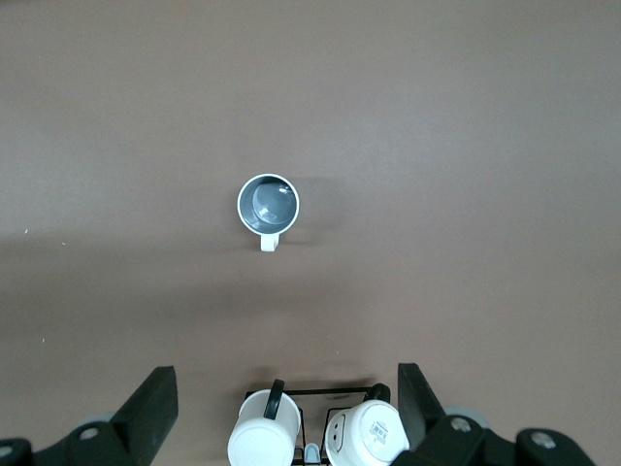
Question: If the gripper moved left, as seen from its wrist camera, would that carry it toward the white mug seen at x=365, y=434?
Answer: no

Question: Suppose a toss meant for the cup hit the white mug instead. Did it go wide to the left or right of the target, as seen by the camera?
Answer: right

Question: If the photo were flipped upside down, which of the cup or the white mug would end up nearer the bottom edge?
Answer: the cup

